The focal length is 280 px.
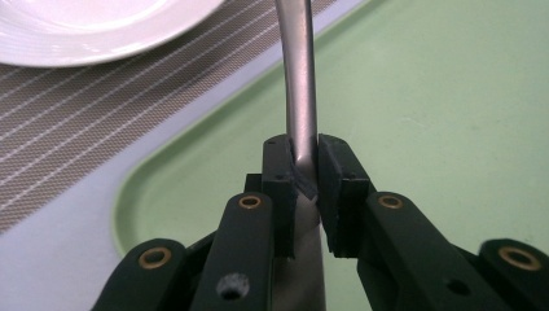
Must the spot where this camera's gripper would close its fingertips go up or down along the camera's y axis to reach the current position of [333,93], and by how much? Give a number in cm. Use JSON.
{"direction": "up", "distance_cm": 4.3}

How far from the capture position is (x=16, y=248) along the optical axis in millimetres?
142

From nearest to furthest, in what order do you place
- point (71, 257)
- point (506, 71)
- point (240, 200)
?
point (240, 200), point (71, 257), point (506, 71)

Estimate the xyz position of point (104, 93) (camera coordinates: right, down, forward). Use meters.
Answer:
(-0.108, -0.039, 0.177)

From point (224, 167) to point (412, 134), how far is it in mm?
121

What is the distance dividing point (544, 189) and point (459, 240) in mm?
71

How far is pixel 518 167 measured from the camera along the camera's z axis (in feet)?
0.59

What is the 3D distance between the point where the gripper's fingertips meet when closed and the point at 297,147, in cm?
1.4

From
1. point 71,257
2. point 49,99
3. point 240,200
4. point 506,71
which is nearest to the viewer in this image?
point 240,200

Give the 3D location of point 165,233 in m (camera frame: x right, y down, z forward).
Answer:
(-0.057, 0.041, 0.146)

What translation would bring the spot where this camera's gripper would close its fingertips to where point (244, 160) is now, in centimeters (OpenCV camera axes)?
(-2.8, 0.1, 5.4)

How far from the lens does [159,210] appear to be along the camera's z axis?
151mm

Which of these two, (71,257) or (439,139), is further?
(439,139)

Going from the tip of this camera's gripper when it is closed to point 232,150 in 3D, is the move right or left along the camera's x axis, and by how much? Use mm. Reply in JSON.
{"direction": "left", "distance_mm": 35}

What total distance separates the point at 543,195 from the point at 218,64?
22.4cm

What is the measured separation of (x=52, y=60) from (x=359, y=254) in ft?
0.56

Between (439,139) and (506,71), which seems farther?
(506,71)

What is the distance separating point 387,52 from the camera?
0.20 metres

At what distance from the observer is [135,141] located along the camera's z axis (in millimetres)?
167

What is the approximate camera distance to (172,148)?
0.16 m

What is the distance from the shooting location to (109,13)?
19.1 centimetres

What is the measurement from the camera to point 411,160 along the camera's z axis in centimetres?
17.4

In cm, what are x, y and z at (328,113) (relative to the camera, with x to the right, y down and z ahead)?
(3.5, -2.7, 18.1)

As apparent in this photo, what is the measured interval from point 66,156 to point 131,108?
0.147 ft

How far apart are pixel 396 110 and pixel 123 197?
172mm

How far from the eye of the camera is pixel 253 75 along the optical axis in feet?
0.63
